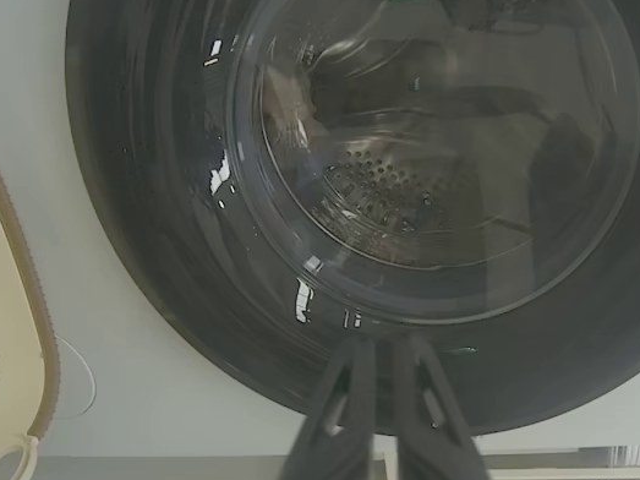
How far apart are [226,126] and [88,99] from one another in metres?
0.09

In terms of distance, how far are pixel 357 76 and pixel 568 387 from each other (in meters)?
0.29

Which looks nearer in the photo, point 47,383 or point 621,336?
point 621,336

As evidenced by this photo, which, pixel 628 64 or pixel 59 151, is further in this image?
pixel 59 151

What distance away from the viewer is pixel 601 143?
416mm

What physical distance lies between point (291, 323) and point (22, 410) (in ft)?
0.76

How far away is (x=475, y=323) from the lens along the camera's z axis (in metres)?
0.47

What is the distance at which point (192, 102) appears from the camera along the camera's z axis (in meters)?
0.44

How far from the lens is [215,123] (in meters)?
0.46

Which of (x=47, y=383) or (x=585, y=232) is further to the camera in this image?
(x=47, y=383)

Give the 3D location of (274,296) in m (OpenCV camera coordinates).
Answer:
(-0.034, 0.048, 0.492)

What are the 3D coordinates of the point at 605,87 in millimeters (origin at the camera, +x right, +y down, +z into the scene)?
(200, -107, 404)

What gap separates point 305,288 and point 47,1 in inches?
10.83

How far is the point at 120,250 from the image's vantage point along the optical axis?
479 mm

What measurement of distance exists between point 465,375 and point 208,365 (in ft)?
0.77

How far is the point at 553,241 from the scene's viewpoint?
0.45 metres

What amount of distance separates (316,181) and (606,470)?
1.64 meters

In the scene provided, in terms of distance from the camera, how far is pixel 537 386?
44.9 cm

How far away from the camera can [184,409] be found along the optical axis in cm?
58.5

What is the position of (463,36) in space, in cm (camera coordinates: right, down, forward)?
(10.1, -14.1, 41.9)

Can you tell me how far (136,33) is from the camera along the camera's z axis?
420 mm
